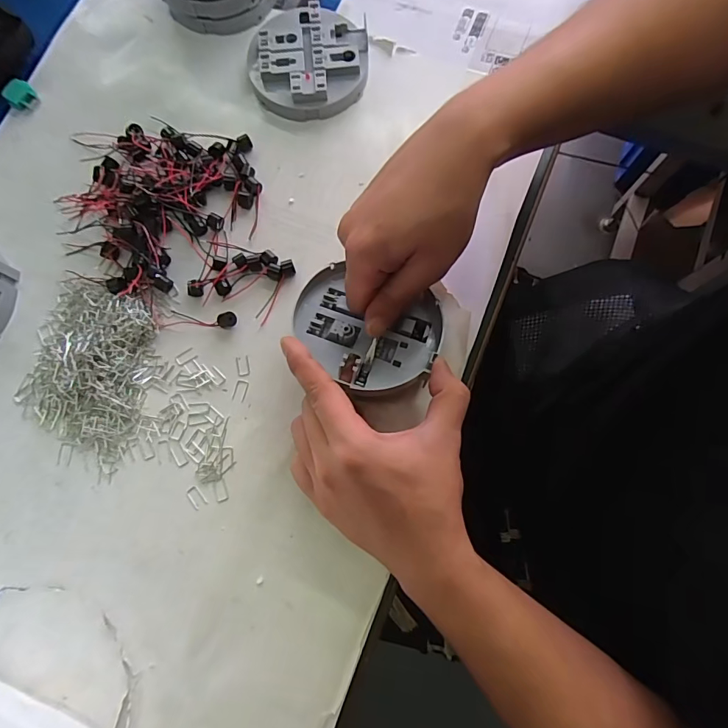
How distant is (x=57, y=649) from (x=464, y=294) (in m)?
0.373

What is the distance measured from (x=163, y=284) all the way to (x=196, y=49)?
238 millimetres

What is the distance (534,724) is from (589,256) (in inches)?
46.61

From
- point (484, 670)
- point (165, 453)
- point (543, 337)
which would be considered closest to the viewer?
point (484, 670)

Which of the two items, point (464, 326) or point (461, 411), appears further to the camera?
point (464, 326)

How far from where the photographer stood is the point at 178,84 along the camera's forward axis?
39.2cm

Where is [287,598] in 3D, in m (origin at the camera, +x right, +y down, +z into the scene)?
(-0.051, 0.158, 0.282)

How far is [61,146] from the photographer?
372 millimetres

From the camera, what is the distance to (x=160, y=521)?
0.295 metres

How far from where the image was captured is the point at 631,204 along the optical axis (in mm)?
1029

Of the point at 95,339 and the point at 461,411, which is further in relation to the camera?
the point at 95,339

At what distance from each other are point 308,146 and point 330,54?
76 millimetres

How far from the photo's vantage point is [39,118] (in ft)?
1.240

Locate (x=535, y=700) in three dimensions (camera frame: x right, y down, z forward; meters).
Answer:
(0.100, 0.197, 0.244)

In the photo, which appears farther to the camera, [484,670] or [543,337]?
[543,337]

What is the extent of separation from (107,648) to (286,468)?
161 millimetres

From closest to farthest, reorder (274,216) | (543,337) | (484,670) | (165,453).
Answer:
(484,670) → (165,453) → (274,216) → (543,337)

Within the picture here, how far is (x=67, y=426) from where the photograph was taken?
1.017 feet

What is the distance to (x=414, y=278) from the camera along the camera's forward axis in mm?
259

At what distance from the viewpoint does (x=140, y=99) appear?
387 millimetres

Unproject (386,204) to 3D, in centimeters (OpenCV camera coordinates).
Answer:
(1.3, -9.1, 24.7)

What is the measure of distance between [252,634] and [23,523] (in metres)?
0.179

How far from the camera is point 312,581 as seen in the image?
0.284m
